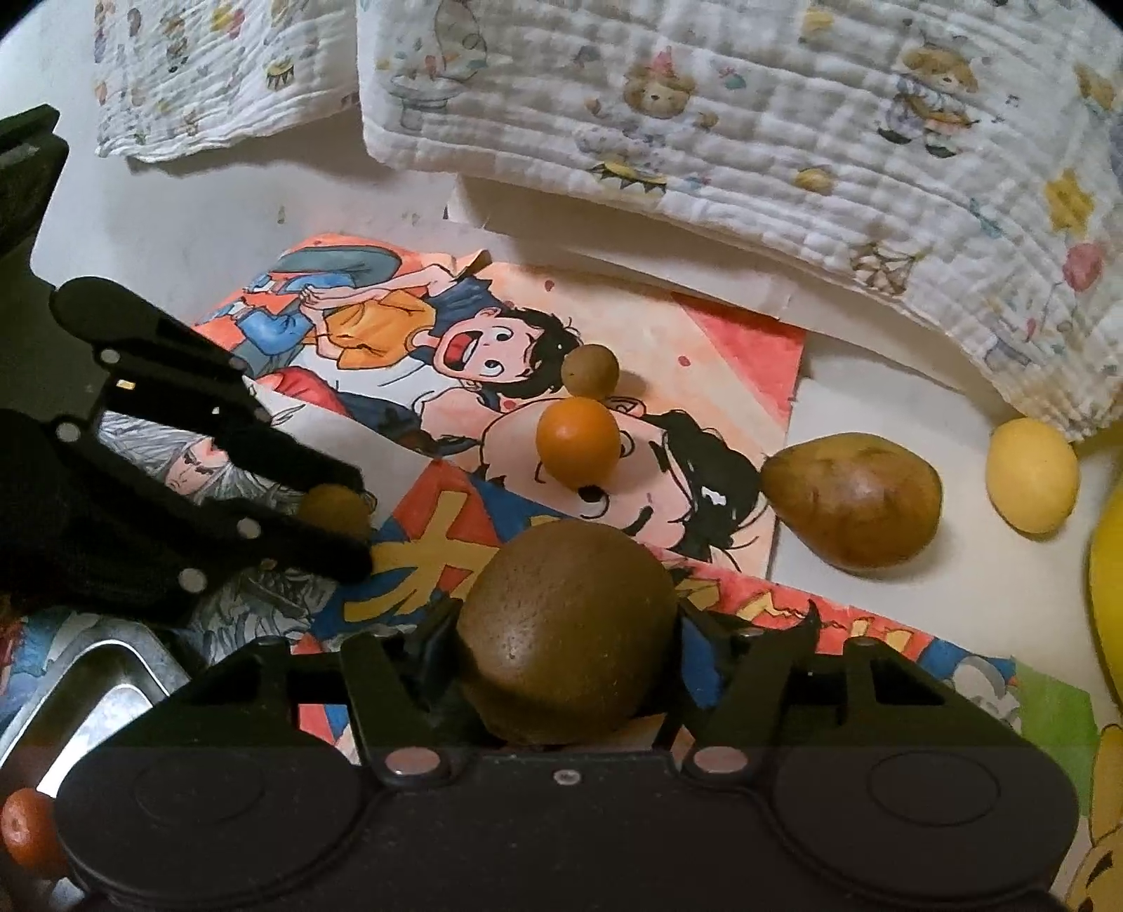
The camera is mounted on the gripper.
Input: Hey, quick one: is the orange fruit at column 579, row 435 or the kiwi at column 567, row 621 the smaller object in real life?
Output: the orange fruit
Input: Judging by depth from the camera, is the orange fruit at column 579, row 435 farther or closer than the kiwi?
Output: farther
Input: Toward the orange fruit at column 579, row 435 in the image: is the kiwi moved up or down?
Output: up
